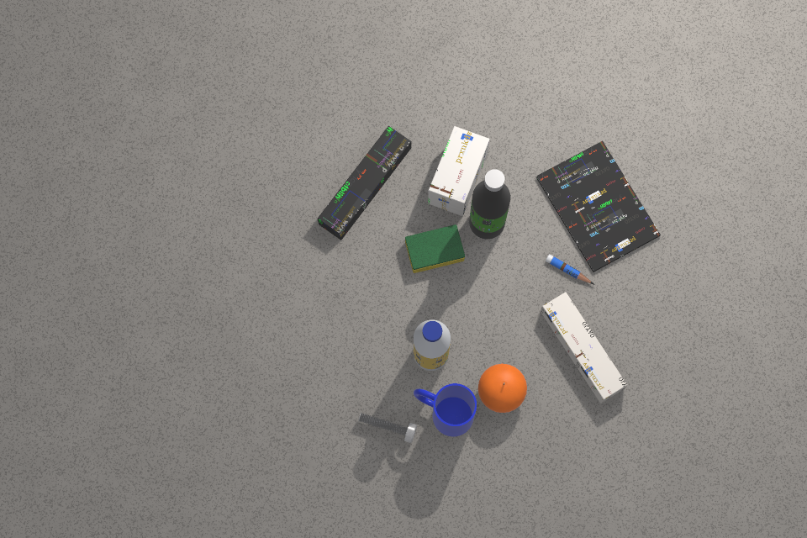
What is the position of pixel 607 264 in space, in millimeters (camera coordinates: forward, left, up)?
(2400, -335, 8)

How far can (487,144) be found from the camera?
2375 mm

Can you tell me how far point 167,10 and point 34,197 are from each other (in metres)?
0.40

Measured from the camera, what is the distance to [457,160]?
2.37 m

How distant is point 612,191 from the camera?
2.42m

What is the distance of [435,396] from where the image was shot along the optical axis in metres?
2.23

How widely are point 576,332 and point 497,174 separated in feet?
1.01

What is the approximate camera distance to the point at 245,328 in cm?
237.8

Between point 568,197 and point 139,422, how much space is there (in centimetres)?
79.0

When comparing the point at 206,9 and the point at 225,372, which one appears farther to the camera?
the point at 206,9

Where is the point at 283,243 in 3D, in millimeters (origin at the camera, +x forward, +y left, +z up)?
(2413, 198, 42)

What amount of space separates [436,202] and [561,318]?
0.924 ft

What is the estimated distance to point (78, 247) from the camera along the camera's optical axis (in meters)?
2.41

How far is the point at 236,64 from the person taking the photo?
2493 mm

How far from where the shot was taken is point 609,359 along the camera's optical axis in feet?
7.61

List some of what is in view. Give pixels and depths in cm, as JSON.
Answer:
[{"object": "mug", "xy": [450, 408], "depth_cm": 233.9}, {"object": "bottle", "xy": [489, 206], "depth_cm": 226.1}]
